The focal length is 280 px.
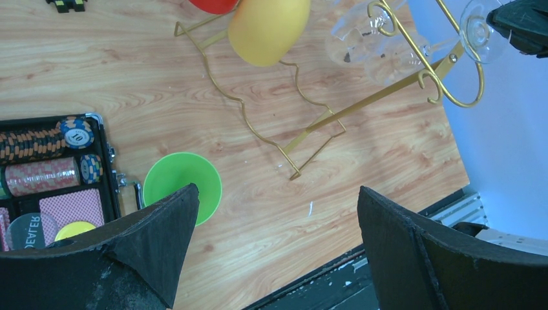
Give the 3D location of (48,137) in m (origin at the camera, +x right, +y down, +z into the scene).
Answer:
(-0.299, -0.026, 0.358)

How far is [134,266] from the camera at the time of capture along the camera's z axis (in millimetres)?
82

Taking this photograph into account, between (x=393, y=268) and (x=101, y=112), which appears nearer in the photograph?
(x=393, y=268)

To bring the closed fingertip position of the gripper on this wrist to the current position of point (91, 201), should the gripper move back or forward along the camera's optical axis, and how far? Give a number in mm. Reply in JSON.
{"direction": "forward", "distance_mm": 230}

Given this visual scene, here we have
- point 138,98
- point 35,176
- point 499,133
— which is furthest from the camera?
point 499,133

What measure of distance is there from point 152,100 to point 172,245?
1.341 feet

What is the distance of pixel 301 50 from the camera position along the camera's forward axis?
62.2 centimetres

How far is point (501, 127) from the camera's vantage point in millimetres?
735

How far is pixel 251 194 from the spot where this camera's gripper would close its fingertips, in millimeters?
366

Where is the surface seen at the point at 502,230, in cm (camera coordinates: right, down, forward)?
(63.9, 20.8, 78.9)

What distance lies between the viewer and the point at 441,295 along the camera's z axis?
0.07m

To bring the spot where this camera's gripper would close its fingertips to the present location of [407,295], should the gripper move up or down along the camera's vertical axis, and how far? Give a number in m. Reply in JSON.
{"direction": "down", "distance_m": 0.028}

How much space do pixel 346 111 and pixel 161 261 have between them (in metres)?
0.38

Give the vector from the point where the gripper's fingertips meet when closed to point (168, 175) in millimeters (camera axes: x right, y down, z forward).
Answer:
(-122, 3, 164)

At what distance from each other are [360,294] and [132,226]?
1.927 feet

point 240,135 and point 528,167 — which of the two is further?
point 528,167

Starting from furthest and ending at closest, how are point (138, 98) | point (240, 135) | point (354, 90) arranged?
point (354, 90), point (240, 135), point (138, 98)

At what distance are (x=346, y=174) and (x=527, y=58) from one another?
1.723ft

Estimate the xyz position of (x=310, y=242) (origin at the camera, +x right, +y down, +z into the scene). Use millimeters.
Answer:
(61, 166, 544)

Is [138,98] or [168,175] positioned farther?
[138,98]

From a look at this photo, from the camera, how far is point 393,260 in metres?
0.10

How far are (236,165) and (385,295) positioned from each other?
41.6 cm

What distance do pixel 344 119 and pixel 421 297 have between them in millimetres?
584

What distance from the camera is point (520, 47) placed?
0.31m

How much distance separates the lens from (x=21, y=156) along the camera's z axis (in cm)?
34.5

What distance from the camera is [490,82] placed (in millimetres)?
734

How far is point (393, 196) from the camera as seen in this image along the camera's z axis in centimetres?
66.4
